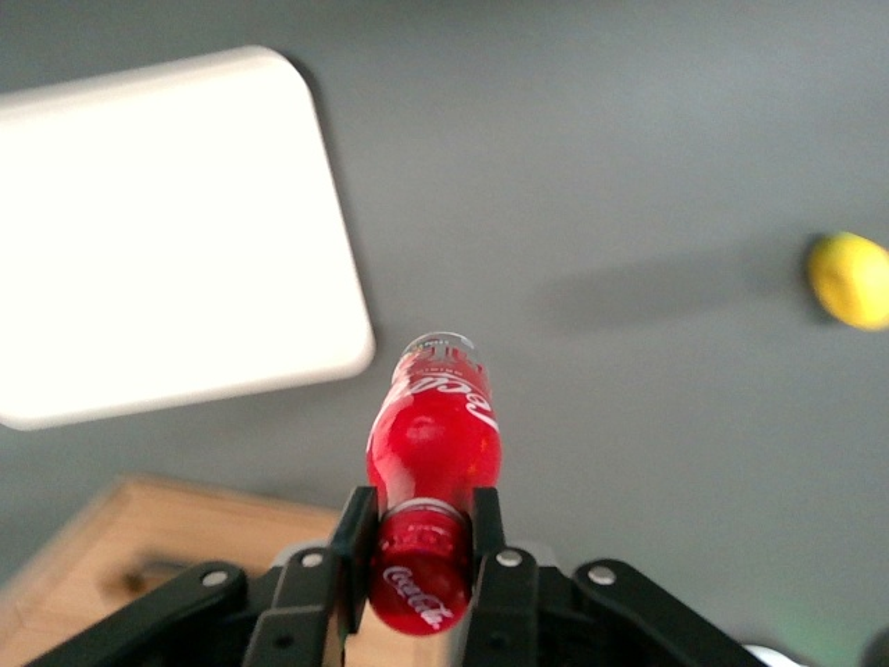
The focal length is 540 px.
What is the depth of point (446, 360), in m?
0.25
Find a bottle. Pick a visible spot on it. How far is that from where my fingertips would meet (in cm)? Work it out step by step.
Where the fingertips would meet: pixel (417, 518), depth ≈ 15.5 cm
Bottle: pixel (432, 446), depth ≈ 18.6 cm
Ahead = object depth - fingertip depth = 18.6 - 15.5 = 3.1 cm
Right of the fingertips ≈ 0.3 cm
Down from the fingertips ≈ -1.4 cm
Straight-line distance = √(ahead² + right² + down²) = √(3.1² + 0.3² + (-1.4)²) = 3.4 cm
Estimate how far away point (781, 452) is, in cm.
54.1
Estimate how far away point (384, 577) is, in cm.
13.2
